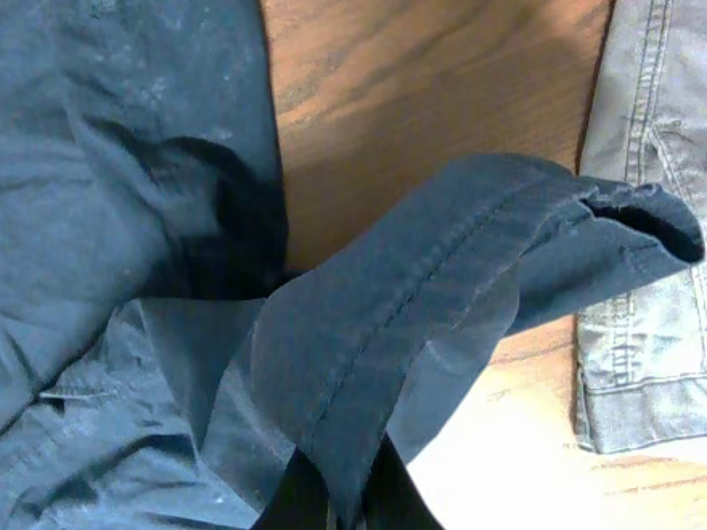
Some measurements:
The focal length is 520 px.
Tell me how far into the scene the spot at pixel (130,453) sits, measured from the camera. Tell me briefly.
Answer:
Roughly 32.1 cm.
Depth check: which is nearer the camera, the spot at pixel (445,517) or the spot at pixel (619,103)? Tell me briefly.
Answer:
The spot at pixel (619,103) is nearer.
Find out if the spot at pixel (693,82) is farther than 50 cm from the camera
(yes/no)
Answer:
no
Tell me the distance between the camera and the spot at pixel (526,384). Tell me briefly.
Answer:
Roughly 30.6 cm from the viewpoint.
Give the depth of the spot at pixel (121,161) relative to the camera. Tell me briefly.
Answer:
Estimated at 30.2 cm.
What distance is the spot at pixel (529,485) from the camera at? Tell me briefly.
Answer:
About 31.5 cm from the camera.
